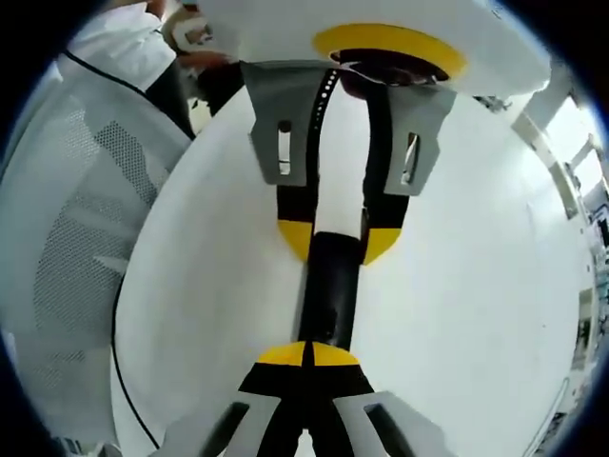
Estimate the camera's range to pixel <280, 287>. [millimetres] Number only.
151
Where along the depth axis is pixel <304, 163>, counting from the camera (millimetres)? Number only.
92
Which sits closer to the camera, pixel <178, 290> or pixel <294, 149>, in this frame?
pixel <294, 149>
